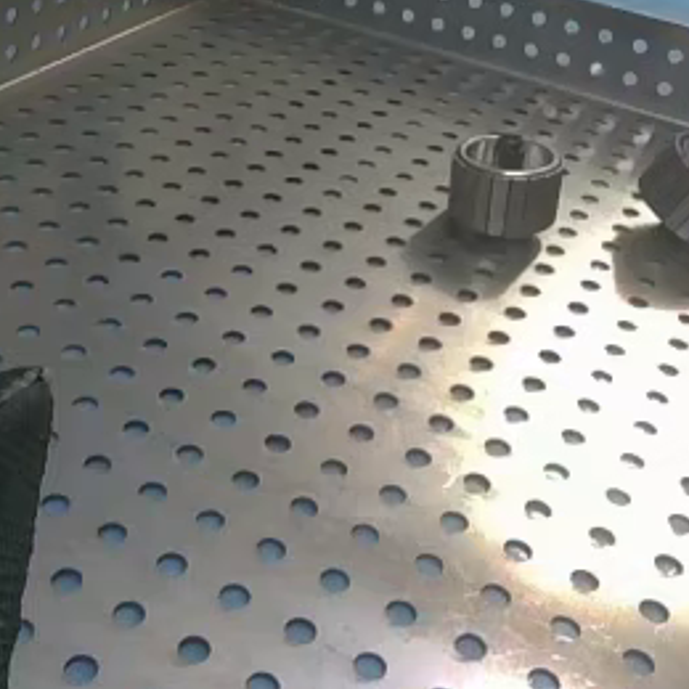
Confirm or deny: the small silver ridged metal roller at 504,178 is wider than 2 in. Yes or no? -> No
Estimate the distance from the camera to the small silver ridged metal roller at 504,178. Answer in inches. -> The camera is 12.5 in from the small silver ridged metal roller at 504,178.
